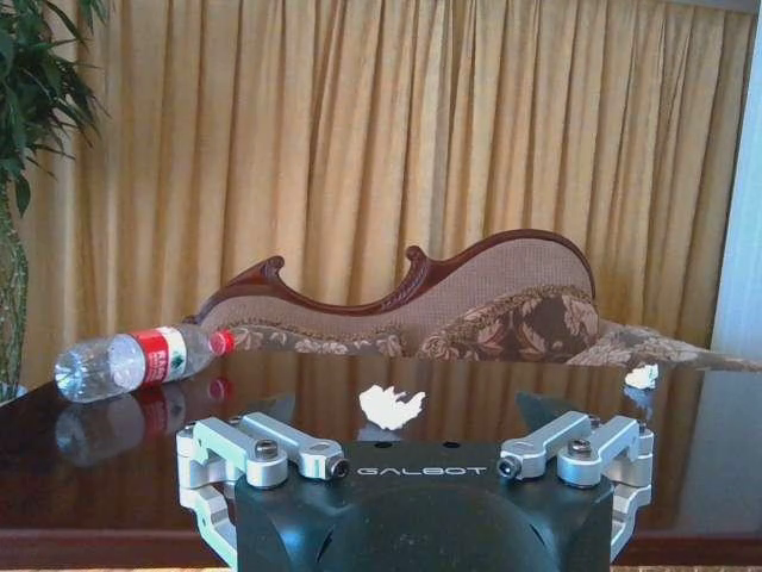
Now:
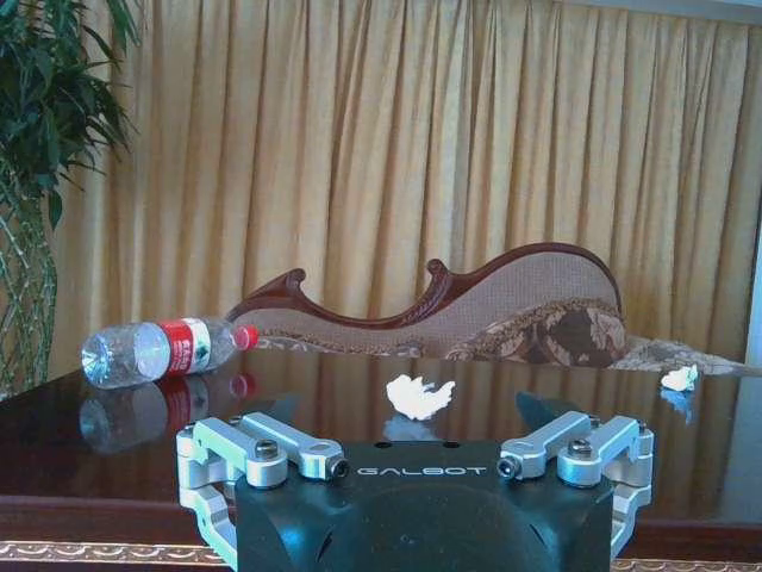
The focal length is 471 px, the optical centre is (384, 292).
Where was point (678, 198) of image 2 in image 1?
[652, 184]
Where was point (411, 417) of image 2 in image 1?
[382, 427]
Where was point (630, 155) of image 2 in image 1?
[607, 140]
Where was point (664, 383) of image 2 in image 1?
[628, 381]
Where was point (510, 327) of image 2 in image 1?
[487, 314]
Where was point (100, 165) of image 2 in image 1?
[69, 149]
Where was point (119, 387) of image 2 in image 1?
[95, 401]
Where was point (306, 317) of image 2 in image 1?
[285, 305]
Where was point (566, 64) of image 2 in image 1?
[545, 48]
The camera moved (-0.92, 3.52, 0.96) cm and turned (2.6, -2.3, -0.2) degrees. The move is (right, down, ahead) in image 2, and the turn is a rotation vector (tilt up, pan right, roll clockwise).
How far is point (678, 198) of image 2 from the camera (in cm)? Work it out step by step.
In image 1: (652, 184)
Lens distortion: small
Corrected for the turn = (652, 184) rotated by (-2.6, 2.3, 0.2) degrees = (675, 205)
Disparity in y = 205 − 198 = 7 px, too small to triangulate
Depth ≈ 253.3 cm
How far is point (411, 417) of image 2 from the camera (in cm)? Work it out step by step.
In image 1: (382, 427)
Lens distortion: small
Corrected for the turn = (382, 427) rotated by (-2.6, 2.3, 0.2) degrees = (401, 451)
Disparity in y = 451 − 417 = 34 px
Pixels from centre = 451 − 292 = 159 px
Depth = (focal length × move down − pixels from centre × move ahead) / disparity = (471 × 3.52 − 159 × 0.96) / 34 = (1657.92 − 152.64) / 34 = 1505.28 / 34 = 44.3 cm
